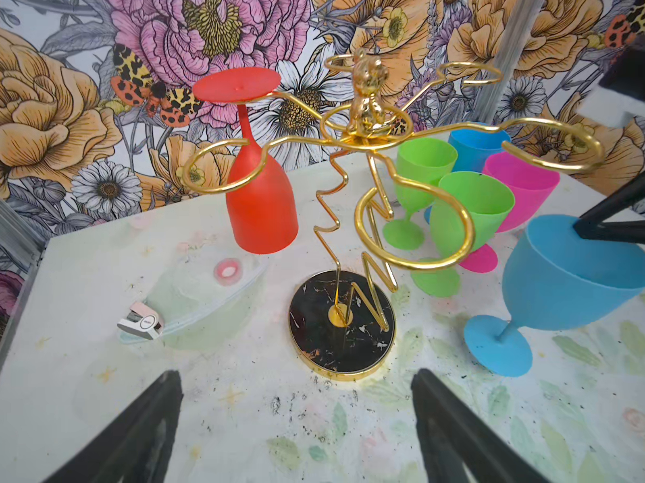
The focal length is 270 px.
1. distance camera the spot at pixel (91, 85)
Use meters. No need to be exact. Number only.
0.42
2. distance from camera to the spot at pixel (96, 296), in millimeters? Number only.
439
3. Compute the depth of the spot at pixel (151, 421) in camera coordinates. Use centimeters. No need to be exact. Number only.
7
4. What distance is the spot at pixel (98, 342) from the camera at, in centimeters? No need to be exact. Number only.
39
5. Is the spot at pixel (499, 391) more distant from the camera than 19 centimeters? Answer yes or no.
Yes.
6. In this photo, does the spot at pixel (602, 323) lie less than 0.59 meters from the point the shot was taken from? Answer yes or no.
Yes.
